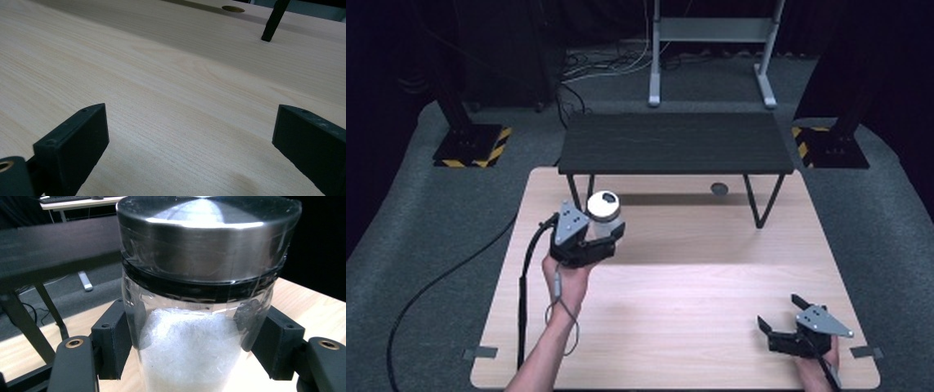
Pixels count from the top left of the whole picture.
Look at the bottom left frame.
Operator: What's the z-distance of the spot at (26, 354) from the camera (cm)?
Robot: Around 36 cm.
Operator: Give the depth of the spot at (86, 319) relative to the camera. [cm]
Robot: Around 43 cm.
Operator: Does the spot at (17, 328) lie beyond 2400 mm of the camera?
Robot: No.
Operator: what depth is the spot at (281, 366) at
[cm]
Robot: Around 7 cm.
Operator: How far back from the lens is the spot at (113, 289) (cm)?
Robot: Around 155 cm.
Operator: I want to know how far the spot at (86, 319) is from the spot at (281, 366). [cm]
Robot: Around 44 cm.
